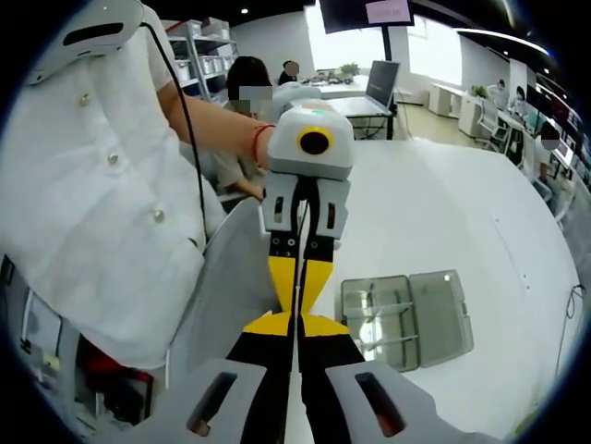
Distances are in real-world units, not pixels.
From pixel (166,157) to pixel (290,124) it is 17.3 centimeters.
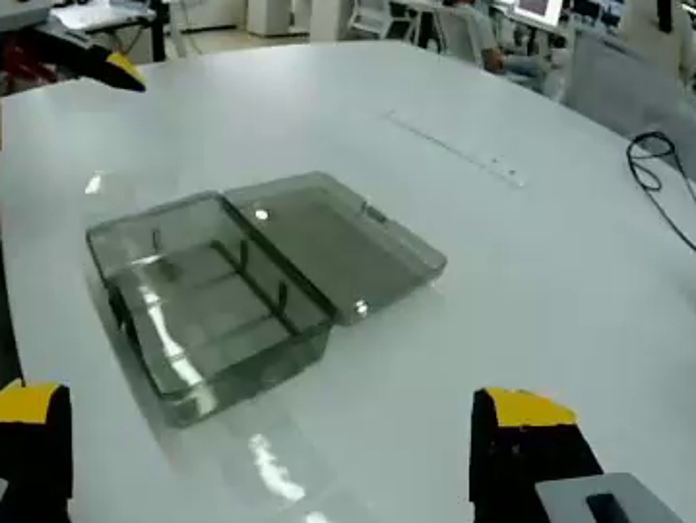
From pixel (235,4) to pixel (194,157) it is 509.6 centimeters.
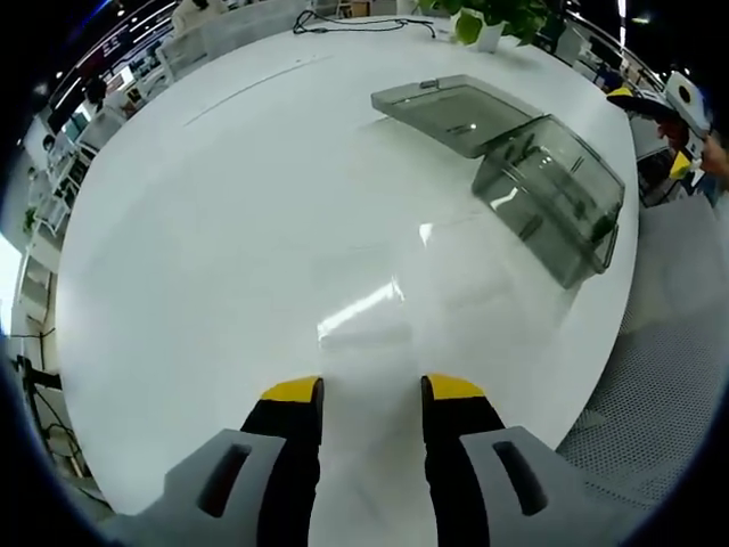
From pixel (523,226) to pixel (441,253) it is 7.6 centimeters.
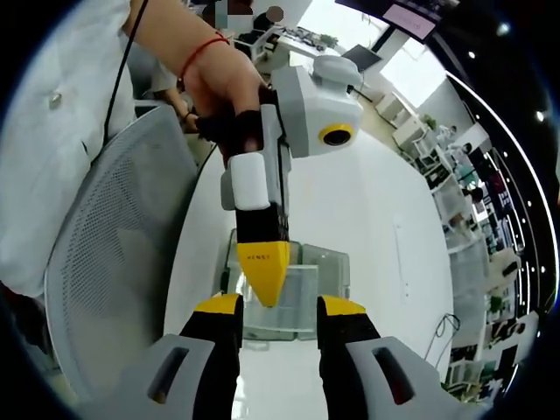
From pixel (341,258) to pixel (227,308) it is 30.2 centimeters.
